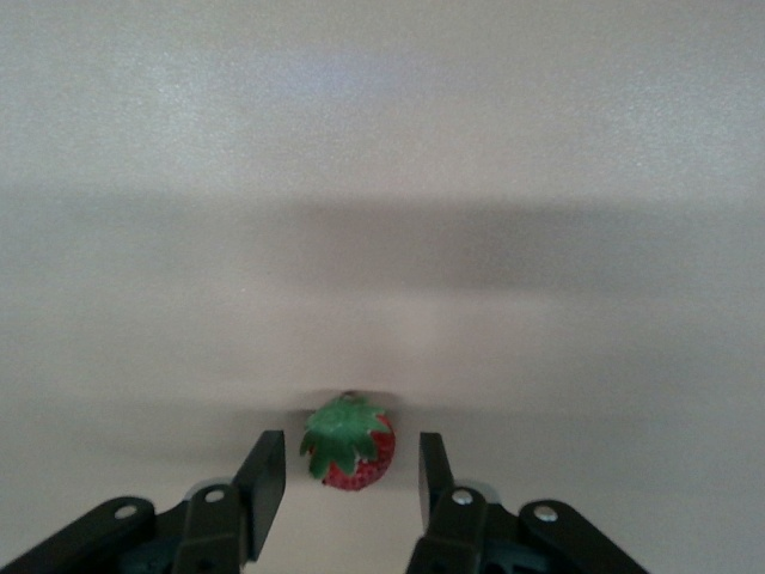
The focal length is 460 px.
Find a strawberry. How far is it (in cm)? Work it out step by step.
Pixel: (349, 441)
Edge pixels: (327, 404), (369, 483)
Size in pixels = sqrt((369 - 327)^2 + (483 - 404)^2) = 89 px
True size: about 2.9 cm
Distance = focal length * true size / size in pixels = 460 * 2.9 / 89 = 15.0 cm
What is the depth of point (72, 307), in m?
0.162
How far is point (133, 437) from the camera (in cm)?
17.5
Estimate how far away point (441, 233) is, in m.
0.156
